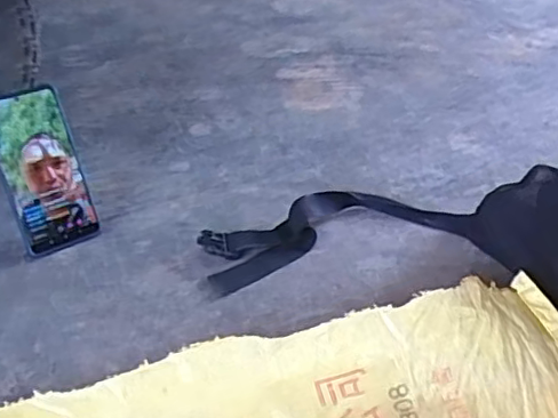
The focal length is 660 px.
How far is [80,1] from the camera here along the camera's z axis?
1.377 metres

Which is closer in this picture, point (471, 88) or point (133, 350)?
point (133, 350)

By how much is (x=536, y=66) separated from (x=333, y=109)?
1.438 feet

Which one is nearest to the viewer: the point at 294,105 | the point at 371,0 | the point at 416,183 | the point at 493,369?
the point at 493,369

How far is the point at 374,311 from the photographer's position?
0.616 meters

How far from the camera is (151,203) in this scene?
0.821m

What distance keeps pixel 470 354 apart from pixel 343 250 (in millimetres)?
202

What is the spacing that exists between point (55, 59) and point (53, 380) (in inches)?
27.33

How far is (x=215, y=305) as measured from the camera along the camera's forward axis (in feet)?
2.254

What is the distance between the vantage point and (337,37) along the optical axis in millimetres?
1246

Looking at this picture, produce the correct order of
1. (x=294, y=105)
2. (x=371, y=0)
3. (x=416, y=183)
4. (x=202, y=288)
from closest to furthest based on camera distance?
(x=202, y=288), (x=416, y=183), (x=294, y=105), (x=371, y=0)

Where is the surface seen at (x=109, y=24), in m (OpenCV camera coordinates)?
(-0.326, -0.357, 1.295)

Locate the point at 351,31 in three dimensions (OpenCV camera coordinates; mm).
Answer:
(141, -346, 1266)

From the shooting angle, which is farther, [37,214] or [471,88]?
[471,88]

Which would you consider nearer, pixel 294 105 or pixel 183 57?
pixel 294 105

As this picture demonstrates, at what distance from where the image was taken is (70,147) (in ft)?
2.458

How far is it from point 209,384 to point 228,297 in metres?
0.121

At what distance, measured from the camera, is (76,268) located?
729 millimetres

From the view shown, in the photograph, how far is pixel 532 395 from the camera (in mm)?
579

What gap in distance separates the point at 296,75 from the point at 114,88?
0.294 metres

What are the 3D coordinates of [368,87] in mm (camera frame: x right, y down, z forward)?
(149, -203, 1084)

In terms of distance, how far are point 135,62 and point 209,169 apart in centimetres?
34.9

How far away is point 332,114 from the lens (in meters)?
1.008
